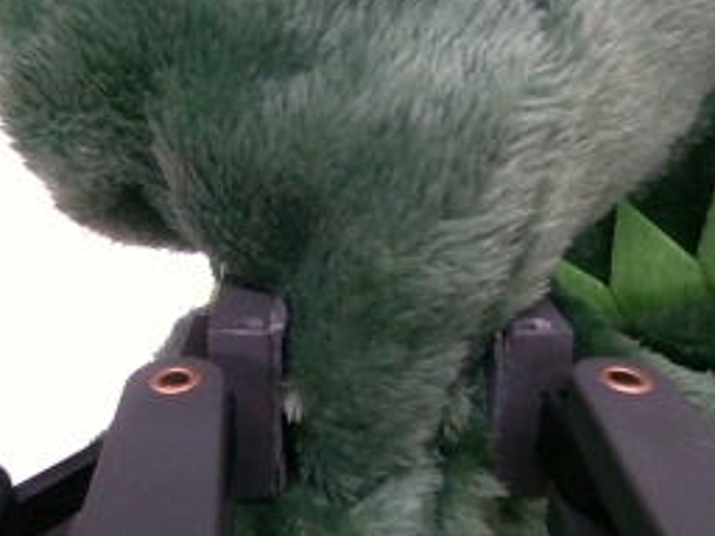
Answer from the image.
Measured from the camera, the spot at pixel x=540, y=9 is 6.4 cm away.
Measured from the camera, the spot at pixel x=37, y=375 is 20.4 cm away.
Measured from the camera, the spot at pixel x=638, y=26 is 6.7 cm away.
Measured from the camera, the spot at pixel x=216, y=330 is 7.5 cm away.
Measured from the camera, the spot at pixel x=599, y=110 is 6.9 cm away.
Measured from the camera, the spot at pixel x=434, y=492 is 8.2 cm away.
